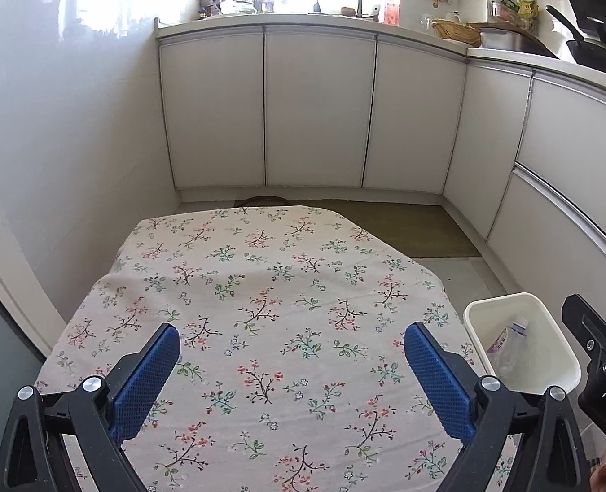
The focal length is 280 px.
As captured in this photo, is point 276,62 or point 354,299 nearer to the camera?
point 354,299

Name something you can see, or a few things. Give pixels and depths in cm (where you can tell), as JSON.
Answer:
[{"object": "plastic wrapper", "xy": [511, 338], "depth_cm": 40.3}, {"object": "white wall", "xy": [38, 159]}]

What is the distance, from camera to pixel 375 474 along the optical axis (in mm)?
200

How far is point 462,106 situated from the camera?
35.42 inches

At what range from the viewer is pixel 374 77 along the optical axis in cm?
84.6

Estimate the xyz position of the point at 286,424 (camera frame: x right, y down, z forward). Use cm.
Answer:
(-1.6, 18.9, 24.8)

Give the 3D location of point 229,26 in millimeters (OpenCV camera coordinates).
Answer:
(-242, -754, 702)

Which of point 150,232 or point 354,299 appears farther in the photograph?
point 150,232

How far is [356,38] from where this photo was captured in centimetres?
75.7

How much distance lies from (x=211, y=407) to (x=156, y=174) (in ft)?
2.927

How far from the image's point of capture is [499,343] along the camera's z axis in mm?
416

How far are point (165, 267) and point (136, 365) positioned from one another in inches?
15.22

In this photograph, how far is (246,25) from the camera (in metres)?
0.708

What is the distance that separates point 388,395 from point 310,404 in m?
0.092

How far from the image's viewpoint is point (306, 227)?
0.545 metres

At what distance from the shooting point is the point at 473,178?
2.979 ft

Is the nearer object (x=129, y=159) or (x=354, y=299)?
(x=354, y=299)

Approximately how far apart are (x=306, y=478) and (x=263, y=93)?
1028 mm
